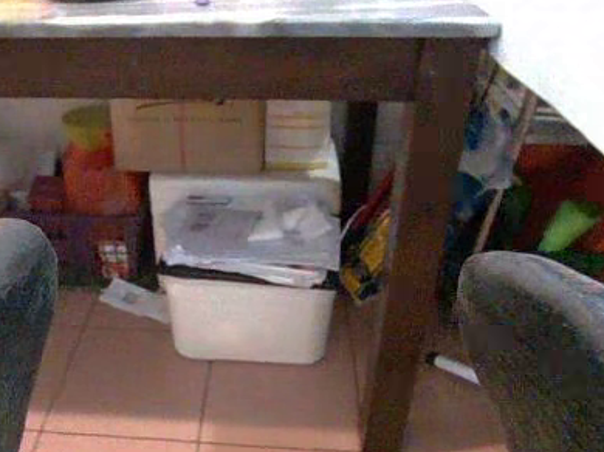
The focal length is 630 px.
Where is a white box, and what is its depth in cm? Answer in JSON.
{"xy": [223, 319], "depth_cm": 112.0}
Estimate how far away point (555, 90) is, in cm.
52.9
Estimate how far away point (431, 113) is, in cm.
70.8
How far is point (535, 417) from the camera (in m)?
0.081
